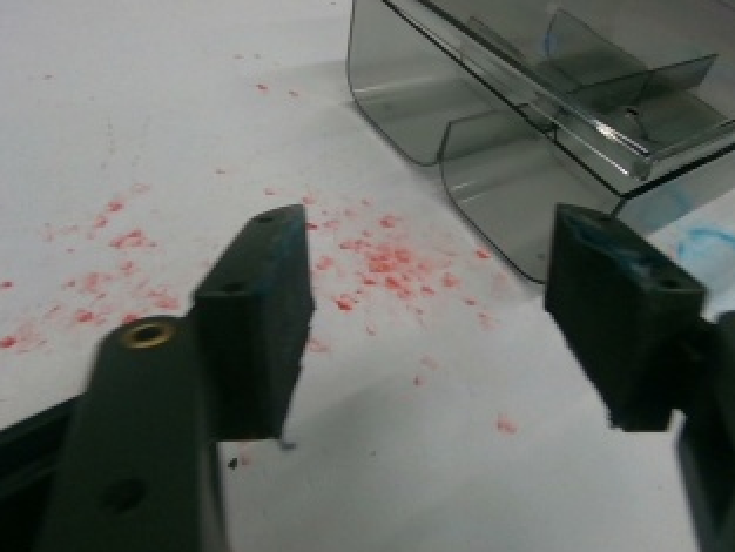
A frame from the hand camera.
**Question:** Between the spot at pixel x=470, y=50 and the spot at pixel x=379, y=83, how much farther out is the latter (millimetres)?
**Answer:** Compared with the spot at pixel x=470, y=50, the spot at pixel x=379, y=83 is farther from the lens by 41 millimeters.

**Question:** For my depth test, please say which of the box at pixel x=614, y=102 and the spot at pixel x=545, y=85 is the farther object.
**Answer:** From the camera's viewpoint, the farther of the box at pixel x=614, y=102 and the spot at pixel x=545, y=85 is the box at pixel x=614, y=102.

**Question:** Is the spot at pixel x=442, y=386 in front of the spot at pixel x=238, y=480, as seen from the camera? (Y/N)
**Answer:** N

**Question:** Depth reading at the spot at pixel x=294, y=423 (millimetres)?
**Answer:** The z-distance from the camera to the spot at pixel x=294, y=423 is 119 millimeters.

**Question:** For this image, determine the depth of the spot at pixel x=419, y=468. In millimetres, please.
**Answer:** From where the picture was taken, the spot at pixel x=419, y=468 is about 116 millimeters away.

**Question:** Estimate the distance that separates the spot at pixel x=442, y=386 and the box at pixel x=614, y=102. In millimetres, please.
**Answer:** As the crow flies, the spot at pixel x=442, y=386 to the box at pixel x=614, y=102 is 169 millimeters.

